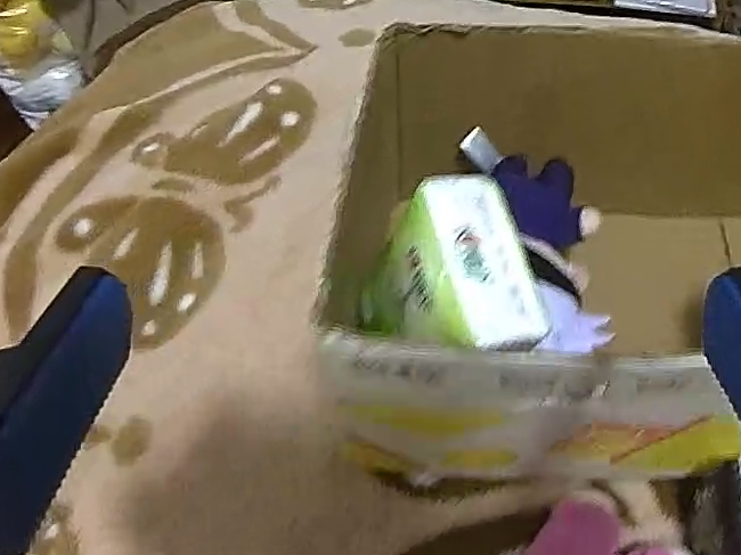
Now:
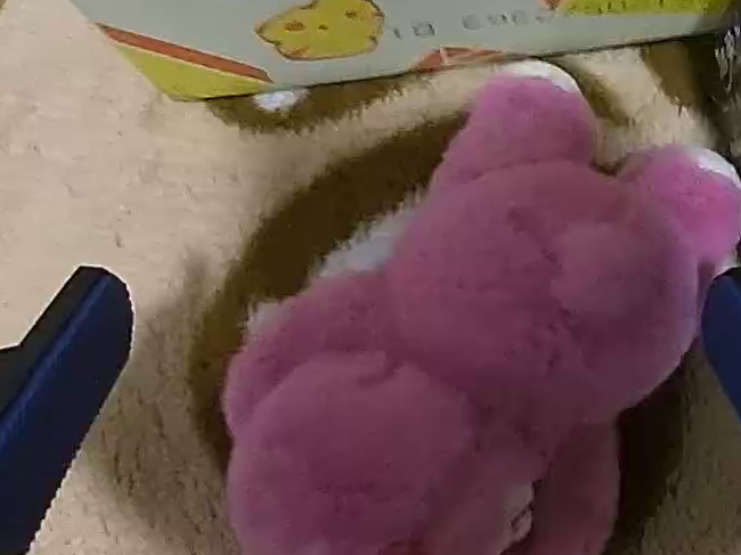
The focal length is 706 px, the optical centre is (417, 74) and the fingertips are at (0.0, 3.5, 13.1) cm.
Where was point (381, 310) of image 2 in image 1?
out of view
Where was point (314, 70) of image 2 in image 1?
[455, 470]
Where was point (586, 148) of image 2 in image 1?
[615, 542]
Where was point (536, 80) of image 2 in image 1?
[593, 501]
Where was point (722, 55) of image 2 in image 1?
[698, 496]
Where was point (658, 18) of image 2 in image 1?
[666, 471]
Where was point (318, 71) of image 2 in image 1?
[457, 471]
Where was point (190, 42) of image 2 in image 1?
[395, 450]
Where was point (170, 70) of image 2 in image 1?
[369, 457]
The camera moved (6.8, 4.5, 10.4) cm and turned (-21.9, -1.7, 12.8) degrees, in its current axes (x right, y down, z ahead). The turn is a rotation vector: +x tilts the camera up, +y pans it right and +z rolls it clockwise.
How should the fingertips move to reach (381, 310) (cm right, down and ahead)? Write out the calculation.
Same point in image 1: out of view, so can't triangulate
Estimated depth: about 11.5 cm
Right of the camera: about -0.6 cm
Down from the camera: about 4.0 cm
Offset = (right, down, depth) - fingertips = (-0.6, 4.0, 11.5) - (0.0, 3.5, 13.1) = (-0.6, 0.5, -1.6) cm
Between the fingers? yes
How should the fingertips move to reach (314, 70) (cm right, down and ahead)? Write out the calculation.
Same point in image 1: (455, 470)
Lens distortion: too large to triangulate
Estimated depth: about 16.4 cm
Right of the camera = (x - centre x) * depth / focal length = (314 - 417) * 16.4 / 706 = -2.4 cm
Down from the camera = (y - centre y) * depth / focal length = (70 - 74) * 16.4 / 706 = -0.1 cm
Offset = (right, down, depth) - fingertips = (-2.4, -0.1, 16.4) - (0.0, 3.5, 13.1) = (-2.4, -3.6, 3.3) cm
Between the fingers? no
